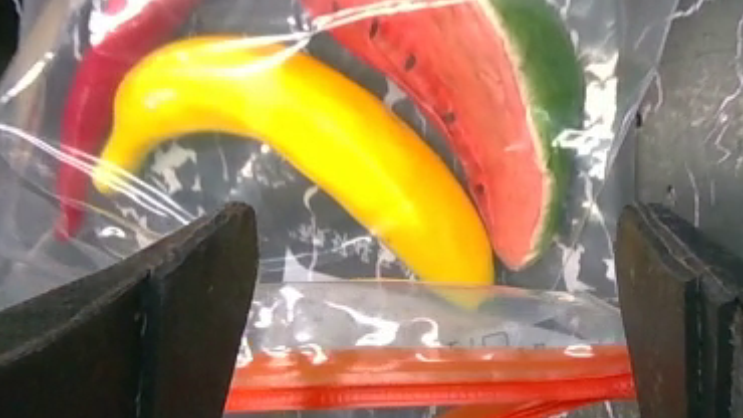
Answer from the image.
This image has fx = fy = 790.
**Question:** Rotating the image by a half turn, which half holds the banana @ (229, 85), right or left?
[A] left
[B] right
**Answer:** [B]

**Question:** If the camera swivels sideways, in which direction, right or left, does the banana get centred before it is lost?
[A] left
[B] right
**Answer:** [A]

